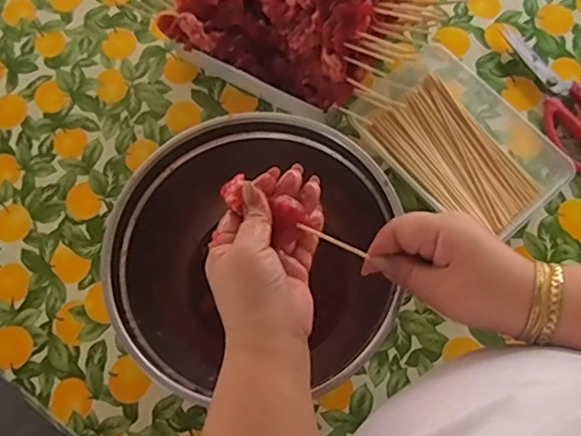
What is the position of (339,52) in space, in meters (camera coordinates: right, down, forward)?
(0.054, -0.182, 0.627)

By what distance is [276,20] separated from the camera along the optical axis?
2.199 ft

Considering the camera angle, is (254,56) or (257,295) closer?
(257,295)

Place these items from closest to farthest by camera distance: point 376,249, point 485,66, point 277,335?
1. point 277,335
2. point 376,249
3. point 485,66

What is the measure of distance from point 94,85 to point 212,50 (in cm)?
17.5

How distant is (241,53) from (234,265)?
36.7 centimetres

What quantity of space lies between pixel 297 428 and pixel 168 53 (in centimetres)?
55.2

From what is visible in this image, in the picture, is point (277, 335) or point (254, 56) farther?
point (254, 56)

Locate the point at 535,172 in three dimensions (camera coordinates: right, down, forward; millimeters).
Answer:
(294, -54, 675)

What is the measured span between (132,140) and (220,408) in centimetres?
44.7

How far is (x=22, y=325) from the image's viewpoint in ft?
2.161

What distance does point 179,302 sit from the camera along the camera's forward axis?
0.602m

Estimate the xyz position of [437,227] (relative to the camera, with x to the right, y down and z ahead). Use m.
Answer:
(0.104, 0.007, 0.401)

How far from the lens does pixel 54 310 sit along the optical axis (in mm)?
664

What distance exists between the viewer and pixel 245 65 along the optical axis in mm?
693

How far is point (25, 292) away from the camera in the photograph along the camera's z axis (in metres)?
0.671

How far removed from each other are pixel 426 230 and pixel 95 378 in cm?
42.2

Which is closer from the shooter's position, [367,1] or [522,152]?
[367,1]

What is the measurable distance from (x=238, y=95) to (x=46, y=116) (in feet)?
0.813

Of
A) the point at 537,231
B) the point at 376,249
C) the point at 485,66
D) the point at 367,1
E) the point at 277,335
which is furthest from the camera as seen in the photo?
the point at 485,66

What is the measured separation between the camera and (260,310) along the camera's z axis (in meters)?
0.394

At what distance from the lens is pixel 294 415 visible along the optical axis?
0.377 m

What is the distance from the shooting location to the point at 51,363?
25.25 inches
